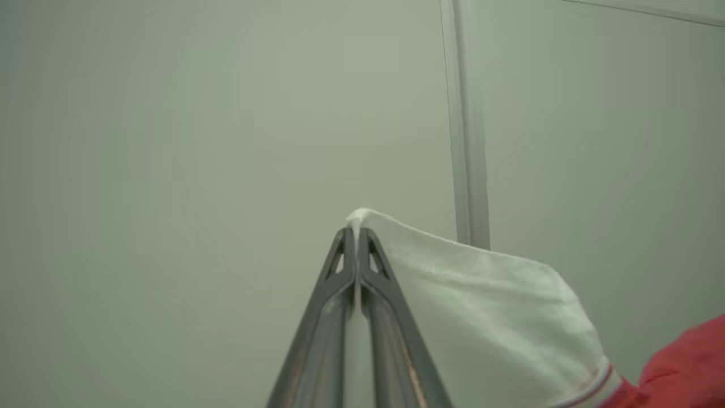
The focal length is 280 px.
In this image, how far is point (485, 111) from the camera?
45.4 centimetres

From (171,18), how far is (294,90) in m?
0.182

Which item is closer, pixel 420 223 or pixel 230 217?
pixel 230 217

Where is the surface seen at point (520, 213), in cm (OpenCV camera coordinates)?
(27.1, -0.6, 47.6)

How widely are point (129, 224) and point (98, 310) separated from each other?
0.126 metres

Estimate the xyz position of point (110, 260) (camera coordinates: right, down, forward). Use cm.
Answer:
(-34.6, 6.0, 36.3)

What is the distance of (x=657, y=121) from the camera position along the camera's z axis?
51.6cm

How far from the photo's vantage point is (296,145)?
423 mm

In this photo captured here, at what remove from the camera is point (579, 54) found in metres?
0.476

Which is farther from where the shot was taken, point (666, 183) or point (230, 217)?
point (666, 183)

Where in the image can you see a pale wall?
[170, 141]

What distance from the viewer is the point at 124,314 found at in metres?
0.372

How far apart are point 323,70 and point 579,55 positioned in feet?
1.497

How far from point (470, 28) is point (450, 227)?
319 millimetres

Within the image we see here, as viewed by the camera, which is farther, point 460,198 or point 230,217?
point 460,198

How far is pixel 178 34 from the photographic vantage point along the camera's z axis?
1.175 ft

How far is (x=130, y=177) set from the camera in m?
0.361

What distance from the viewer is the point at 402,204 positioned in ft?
1.545
